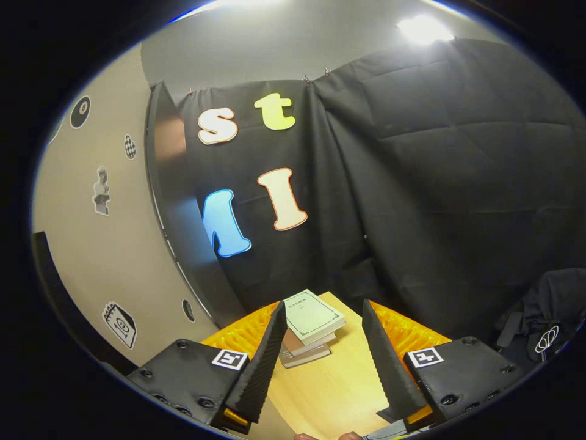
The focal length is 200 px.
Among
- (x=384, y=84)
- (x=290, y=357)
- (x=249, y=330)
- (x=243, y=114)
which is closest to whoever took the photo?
(x=249, y=330)

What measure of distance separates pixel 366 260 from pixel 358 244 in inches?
3.87

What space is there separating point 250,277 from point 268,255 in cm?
13.2

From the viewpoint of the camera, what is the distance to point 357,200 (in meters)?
0.811

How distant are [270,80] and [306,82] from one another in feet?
0.718

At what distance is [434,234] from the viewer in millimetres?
570

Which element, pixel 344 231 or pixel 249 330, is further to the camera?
pixel 344 231

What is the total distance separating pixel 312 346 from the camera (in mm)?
464

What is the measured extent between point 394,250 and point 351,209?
279mm

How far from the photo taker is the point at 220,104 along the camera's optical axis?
0.757 m

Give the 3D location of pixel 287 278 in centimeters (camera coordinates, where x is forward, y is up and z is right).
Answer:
(84.1, -29.5, -3.1)

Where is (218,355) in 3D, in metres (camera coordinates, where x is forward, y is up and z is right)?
(0.065, -0.070, -0.038)

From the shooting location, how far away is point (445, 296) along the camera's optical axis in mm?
554

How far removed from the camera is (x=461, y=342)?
0.049m

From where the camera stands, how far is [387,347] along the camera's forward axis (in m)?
0.071

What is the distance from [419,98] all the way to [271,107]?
0.700 m

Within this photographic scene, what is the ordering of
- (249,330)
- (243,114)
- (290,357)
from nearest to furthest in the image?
1. (249,330)
2. (290,357)
3. (243,114)

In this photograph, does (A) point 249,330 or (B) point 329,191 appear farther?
(B) point 329,191

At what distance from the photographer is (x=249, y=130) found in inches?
32.03

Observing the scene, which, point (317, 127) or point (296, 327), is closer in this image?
point (296, 327)

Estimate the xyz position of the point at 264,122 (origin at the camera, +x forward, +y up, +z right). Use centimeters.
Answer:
(84.1, 53.5, -15.5)

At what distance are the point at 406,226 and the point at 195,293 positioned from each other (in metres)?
0.719

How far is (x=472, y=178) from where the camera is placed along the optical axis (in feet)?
1.369
